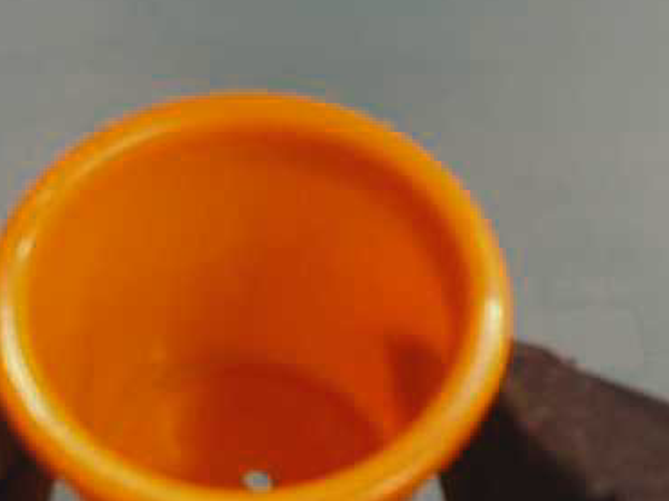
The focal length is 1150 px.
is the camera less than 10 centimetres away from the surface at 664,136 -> nope
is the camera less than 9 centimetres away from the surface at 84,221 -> nope
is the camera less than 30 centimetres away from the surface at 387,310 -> yep
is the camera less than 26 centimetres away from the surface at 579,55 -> nope
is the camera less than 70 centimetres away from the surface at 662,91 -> yep
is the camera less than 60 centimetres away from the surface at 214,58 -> yep
